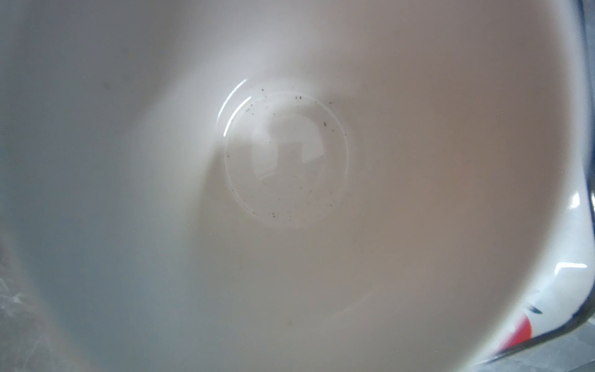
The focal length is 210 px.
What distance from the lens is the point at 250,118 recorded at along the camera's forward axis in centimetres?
9.4

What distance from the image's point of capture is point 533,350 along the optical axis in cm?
15.7

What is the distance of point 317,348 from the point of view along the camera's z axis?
0.057 metres

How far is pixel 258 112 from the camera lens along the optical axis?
93 millimetres

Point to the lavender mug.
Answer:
[290,161]

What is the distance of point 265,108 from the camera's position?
0.305 feet
